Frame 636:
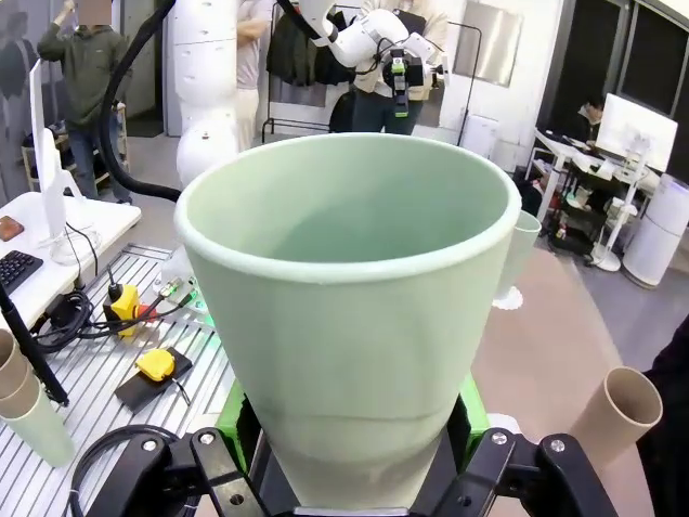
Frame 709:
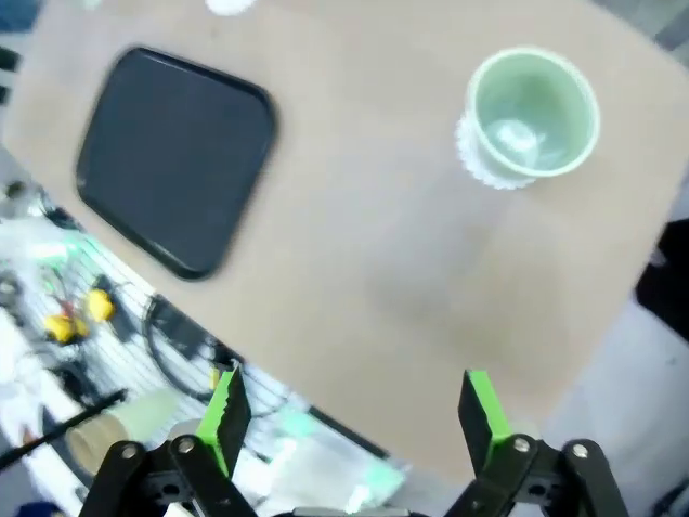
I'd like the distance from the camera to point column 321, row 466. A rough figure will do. 58 cm.
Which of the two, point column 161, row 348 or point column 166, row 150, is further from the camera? Point column 161, row 348.
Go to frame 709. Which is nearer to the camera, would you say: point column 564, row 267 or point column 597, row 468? Point column 597, row 468.
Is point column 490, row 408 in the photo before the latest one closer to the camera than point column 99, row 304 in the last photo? Yep.
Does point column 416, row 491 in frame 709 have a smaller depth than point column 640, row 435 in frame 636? Nope.
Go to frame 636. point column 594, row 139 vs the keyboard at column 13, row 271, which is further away Point column 594, row 139.
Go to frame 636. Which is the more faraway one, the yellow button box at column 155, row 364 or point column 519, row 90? Point column 519, row 90.
